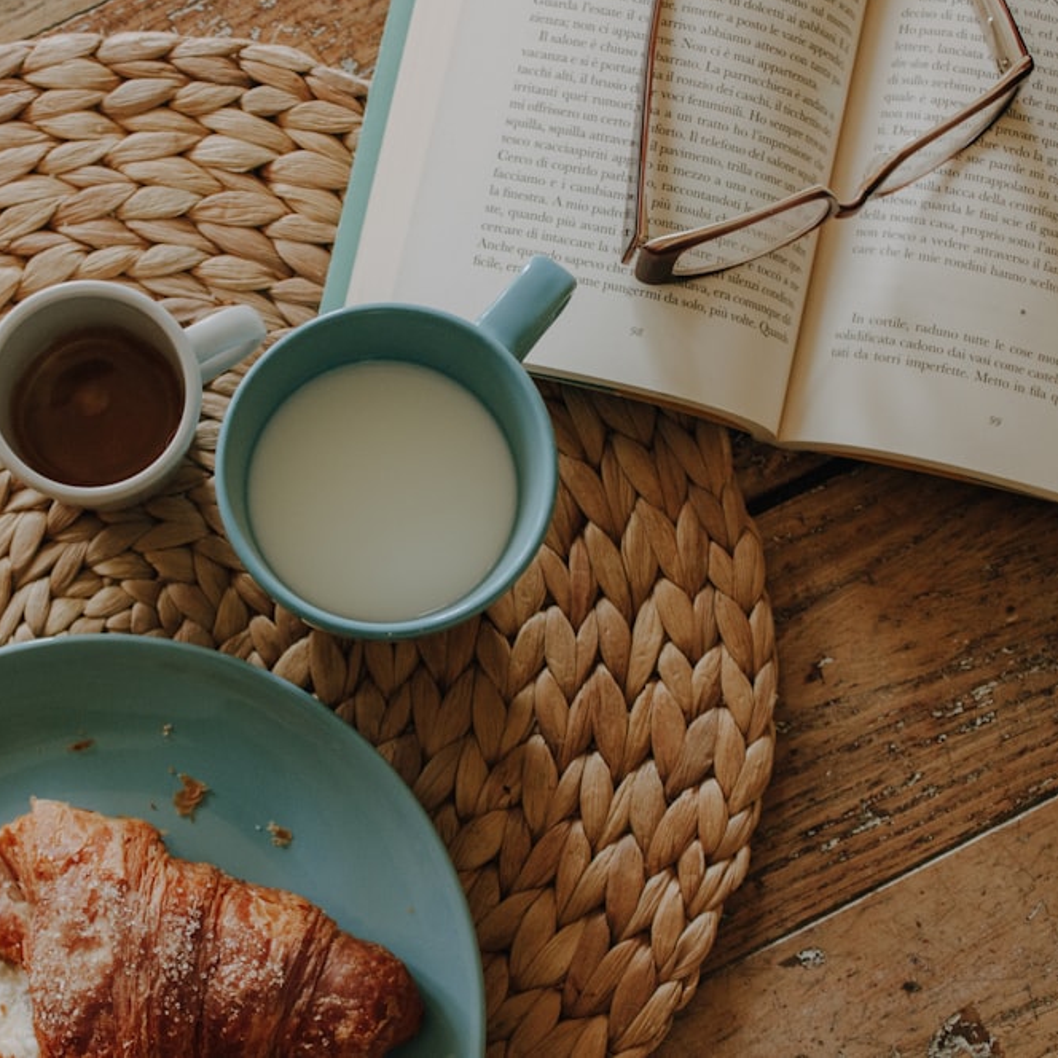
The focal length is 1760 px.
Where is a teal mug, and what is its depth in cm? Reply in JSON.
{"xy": [394, 461], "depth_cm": 46.5}
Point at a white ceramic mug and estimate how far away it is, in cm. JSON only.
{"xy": [101, 389], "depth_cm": 48.2}
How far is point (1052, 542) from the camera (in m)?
0.517
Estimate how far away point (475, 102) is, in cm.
49.8
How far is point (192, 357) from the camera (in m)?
0.457
